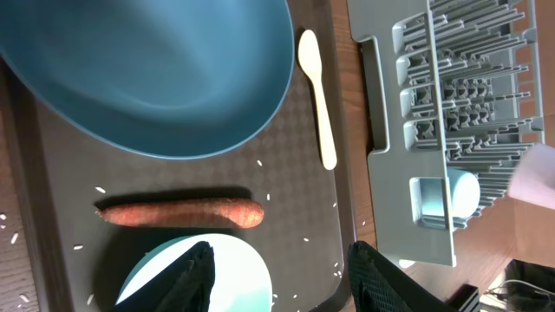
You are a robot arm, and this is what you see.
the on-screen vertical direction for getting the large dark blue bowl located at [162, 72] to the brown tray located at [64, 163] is down
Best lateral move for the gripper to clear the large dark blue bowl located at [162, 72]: right.
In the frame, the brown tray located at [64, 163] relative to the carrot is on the left.
